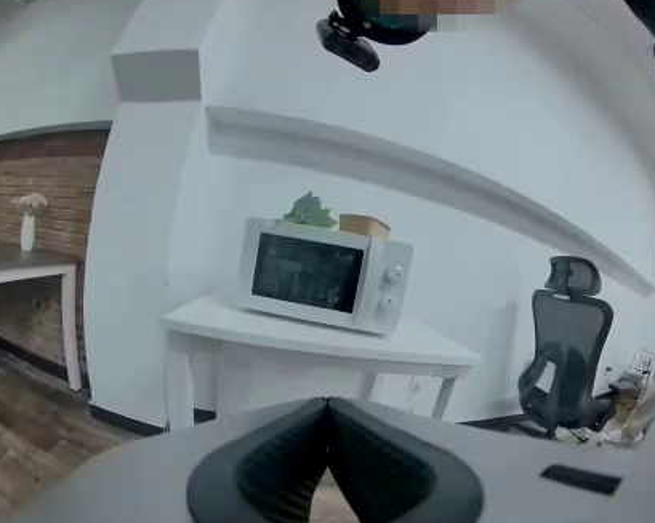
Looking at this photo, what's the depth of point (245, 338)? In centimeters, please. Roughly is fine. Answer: 47 cm
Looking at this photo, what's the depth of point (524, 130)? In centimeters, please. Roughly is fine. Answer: 109 cm
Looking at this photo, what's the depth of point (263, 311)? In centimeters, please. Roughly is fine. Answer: 61 cm
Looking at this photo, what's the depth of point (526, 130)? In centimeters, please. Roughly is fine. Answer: 109 cm
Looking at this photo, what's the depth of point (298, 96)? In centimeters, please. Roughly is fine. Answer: 91 cm
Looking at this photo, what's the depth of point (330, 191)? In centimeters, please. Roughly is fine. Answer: 110 cm
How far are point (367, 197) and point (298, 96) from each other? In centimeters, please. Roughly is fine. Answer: 54 cm
